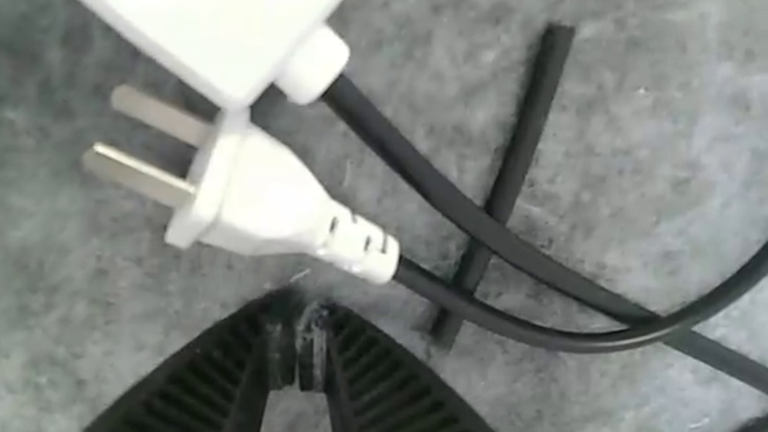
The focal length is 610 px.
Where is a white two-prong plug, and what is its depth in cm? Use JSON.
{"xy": [250, 198], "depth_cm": 9.0}
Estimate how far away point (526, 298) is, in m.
0.125
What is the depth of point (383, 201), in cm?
11.4
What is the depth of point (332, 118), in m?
0.108
